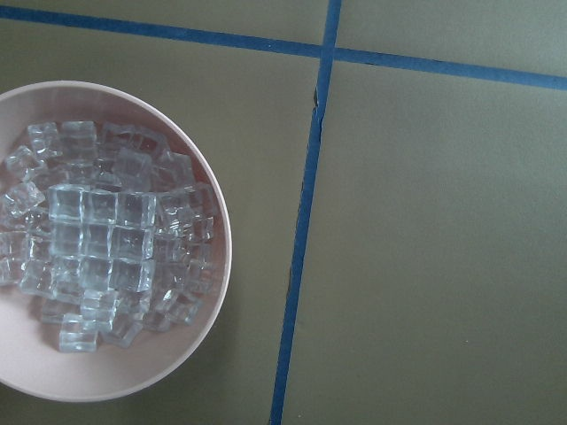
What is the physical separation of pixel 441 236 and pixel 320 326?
5.01 inches

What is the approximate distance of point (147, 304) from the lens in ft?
1.001

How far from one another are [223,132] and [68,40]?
5.87 inches

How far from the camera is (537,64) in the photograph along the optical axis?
330mm

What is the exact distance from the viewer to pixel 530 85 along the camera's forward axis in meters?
0.331

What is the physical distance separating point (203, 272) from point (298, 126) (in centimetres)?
14.1

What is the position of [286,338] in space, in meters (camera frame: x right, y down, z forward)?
(0.002, 0.110, 0.353)

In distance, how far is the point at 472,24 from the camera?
0.328 metres

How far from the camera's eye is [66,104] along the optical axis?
10.77 inches

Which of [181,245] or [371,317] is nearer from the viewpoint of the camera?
[181,245]

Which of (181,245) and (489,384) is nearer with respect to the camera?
(181,245)

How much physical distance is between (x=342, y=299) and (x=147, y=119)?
21.1 cm

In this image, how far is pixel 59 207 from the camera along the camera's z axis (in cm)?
29.2

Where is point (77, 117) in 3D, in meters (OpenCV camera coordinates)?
(-0.148, -0.067, 0.292)

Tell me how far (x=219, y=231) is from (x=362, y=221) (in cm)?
12.6

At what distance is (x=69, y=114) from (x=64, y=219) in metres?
0.074

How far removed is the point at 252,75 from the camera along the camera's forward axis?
1.103ft

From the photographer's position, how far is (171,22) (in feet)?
1.098

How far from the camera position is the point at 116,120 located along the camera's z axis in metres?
0.297

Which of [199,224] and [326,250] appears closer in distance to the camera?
[199,224]

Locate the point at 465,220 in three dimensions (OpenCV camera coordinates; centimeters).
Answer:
(15.1, 0.7, 34.1)
